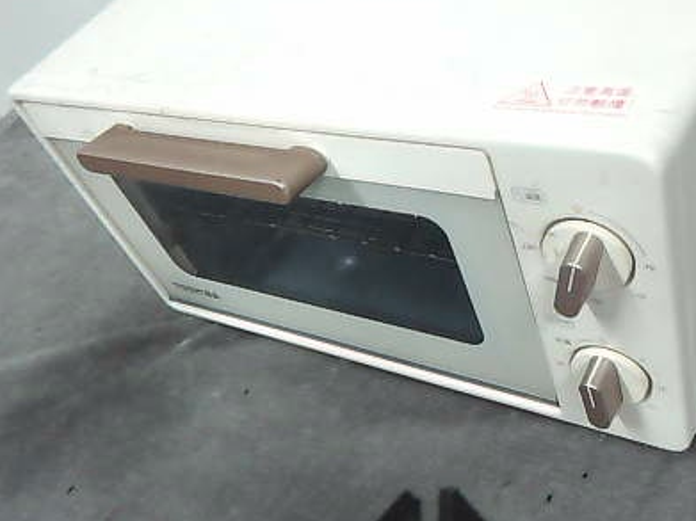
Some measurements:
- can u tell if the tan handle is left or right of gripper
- left
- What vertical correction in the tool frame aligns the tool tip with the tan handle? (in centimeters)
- 1.0cm up
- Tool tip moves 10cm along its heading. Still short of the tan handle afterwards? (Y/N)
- Y
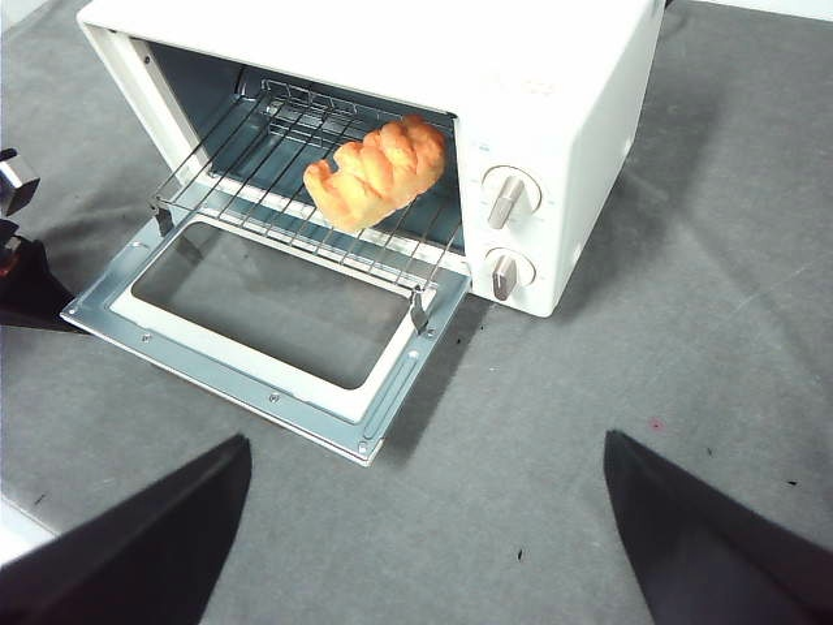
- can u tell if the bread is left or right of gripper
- left
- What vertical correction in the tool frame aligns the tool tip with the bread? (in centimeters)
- 1.8cm up
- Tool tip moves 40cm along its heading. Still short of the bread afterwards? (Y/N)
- N
